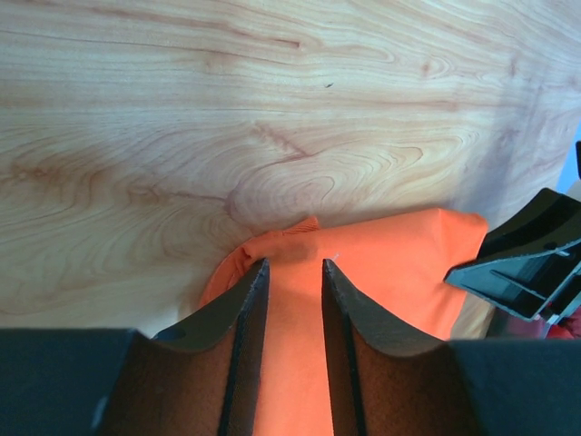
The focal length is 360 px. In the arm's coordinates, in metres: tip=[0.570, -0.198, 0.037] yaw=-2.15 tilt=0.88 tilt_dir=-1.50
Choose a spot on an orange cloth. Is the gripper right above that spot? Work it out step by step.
Orange cloth: at (396, 258)
Spot straight below the gripper: (277, 260)
Gap right in the picture ≈ 0.089 m
Gap up in the picture ≈ -0.028 m
Picture right, in the arm's axes = (cos(yaw), sin(yaw)) = (cos(-2.15), sin(-2.15)) = (-0.547, -0.837)
Picture up, in the arm's axes = (-sin(yaw), cos(yaw)) = (0.837, -0.547)
Move = gap right * picture right + gap up * picture up = 0.089 * (-0.547, -0.837) + (-0.028) * (0.837, -0.547) = (-0.072, -0.059) m
Target = tip + move = (0.570, -0.198) + (-0.072, -0.059) = (0.498, -0.257) m
Length of the move = sqrt((-0.072)^2 + (-0.059)^2) = 0.093 m
Lined up (within 0.02 m)? 0.093 >= 0.02, so no
